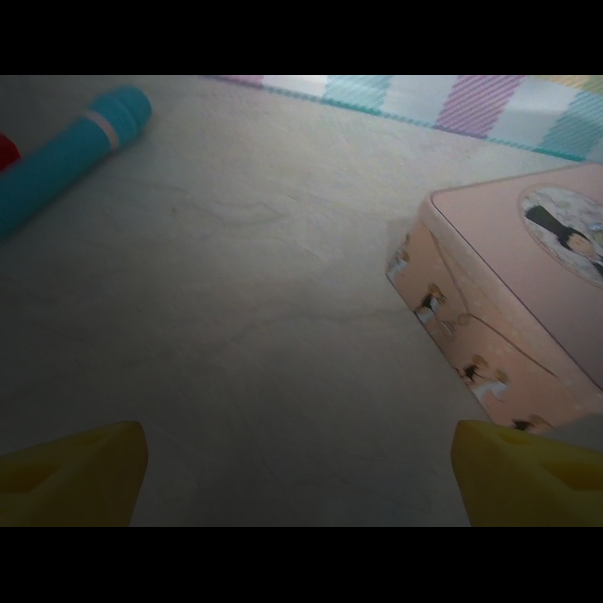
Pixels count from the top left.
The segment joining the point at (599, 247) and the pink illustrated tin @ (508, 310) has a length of 5 inches.
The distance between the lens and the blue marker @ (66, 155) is 12 inches.
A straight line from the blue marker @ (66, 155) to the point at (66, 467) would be 12 inches long.
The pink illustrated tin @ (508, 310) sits 9 inches from the camera.
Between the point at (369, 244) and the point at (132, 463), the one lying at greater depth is the point at (369, 244).
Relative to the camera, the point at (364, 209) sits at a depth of 15 inches.
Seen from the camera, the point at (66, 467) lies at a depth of 3 inches.
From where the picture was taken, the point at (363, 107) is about 21 inches away.
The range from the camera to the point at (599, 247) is 11 inches.
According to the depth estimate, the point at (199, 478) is 8 inches from the camera.
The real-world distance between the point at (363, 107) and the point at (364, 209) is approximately 10 inches.
